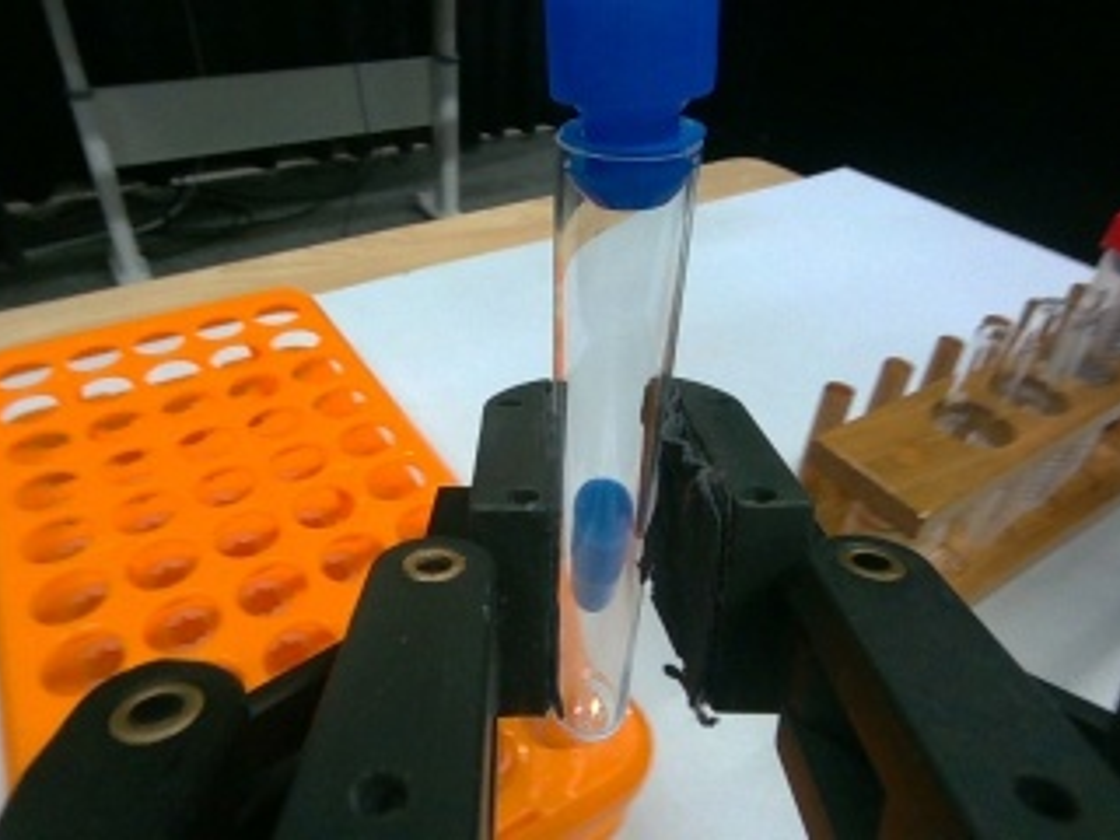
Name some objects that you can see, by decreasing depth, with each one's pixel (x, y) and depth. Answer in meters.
1. blue stopper: [603, 509], 0.095 m
2. blue stopper: [628, 68], 0.066 m

